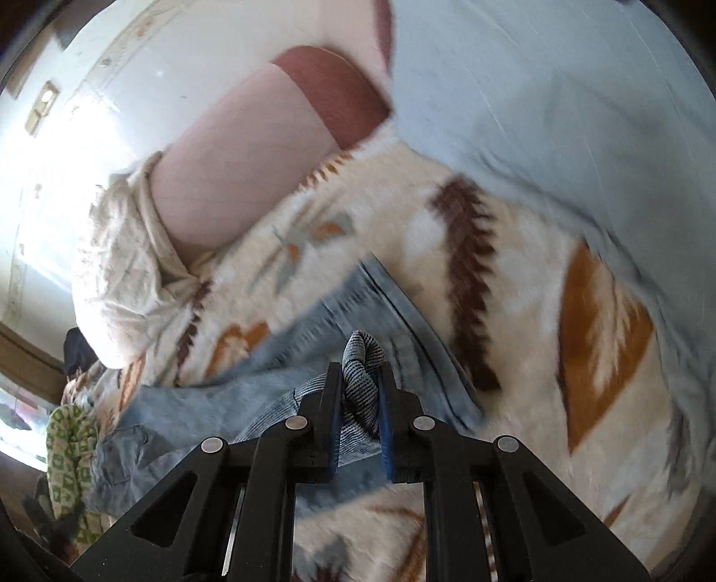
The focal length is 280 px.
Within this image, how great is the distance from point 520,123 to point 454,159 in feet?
0.330

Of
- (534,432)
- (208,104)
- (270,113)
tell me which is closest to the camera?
(534,432)

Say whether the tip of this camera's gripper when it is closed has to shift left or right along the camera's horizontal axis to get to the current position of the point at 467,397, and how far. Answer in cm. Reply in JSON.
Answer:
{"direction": "right", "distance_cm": 6.9}

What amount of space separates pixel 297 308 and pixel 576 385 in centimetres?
26.0

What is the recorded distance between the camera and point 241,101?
356mm

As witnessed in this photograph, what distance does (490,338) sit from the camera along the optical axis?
18.3cm

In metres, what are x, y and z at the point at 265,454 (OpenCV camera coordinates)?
(-0.024, 0.041, 0.062)

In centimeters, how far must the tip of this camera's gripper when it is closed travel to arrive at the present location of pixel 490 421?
10.2

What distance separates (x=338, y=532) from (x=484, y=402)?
0.146 meters

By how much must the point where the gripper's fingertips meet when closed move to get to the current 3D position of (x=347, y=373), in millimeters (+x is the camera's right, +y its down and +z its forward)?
(-5, -6, -19)

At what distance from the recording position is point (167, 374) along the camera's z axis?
0.351 metres

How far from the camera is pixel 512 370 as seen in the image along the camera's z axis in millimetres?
164

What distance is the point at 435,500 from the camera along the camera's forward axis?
0.048 m

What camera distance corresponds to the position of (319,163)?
1.347ft

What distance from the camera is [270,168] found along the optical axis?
396mm

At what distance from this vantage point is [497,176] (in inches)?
8.95

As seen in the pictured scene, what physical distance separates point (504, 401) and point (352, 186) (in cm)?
30.9

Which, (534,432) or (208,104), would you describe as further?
(208,104)

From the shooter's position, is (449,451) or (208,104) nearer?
(449,451)

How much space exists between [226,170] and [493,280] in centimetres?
42.0

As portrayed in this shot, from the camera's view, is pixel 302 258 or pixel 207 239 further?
pixel 207 239

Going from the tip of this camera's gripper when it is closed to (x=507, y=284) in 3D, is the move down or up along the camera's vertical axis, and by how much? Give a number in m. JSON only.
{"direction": "up", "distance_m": 0.048}

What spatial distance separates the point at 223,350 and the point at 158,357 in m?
0.221

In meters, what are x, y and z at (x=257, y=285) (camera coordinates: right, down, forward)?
(-0.125, -0.017, 0.338)

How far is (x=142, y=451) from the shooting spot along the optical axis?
245 mm

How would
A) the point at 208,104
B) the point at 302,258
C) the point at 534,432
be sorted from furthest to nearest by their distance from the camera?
the point at 208,104 → the point at 302,258 → the point at 534,432

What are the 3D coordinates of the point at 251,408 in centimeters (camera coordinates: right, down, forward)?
(-9.8, 10.4, 23.3)
